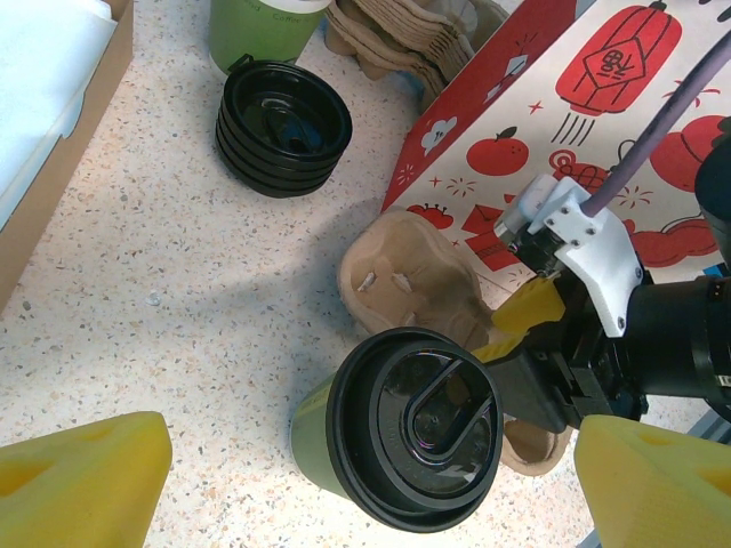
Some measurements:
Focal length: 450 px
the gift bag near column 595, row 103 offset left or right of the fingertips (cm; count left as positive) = -12.5
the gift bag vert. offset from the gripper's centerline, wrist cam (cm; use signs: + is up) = +4.5
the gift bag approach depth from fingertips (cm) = 20.1
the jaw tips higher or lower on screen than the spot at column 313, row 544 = higher
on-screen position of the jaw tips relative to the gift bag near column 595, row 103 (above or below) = below
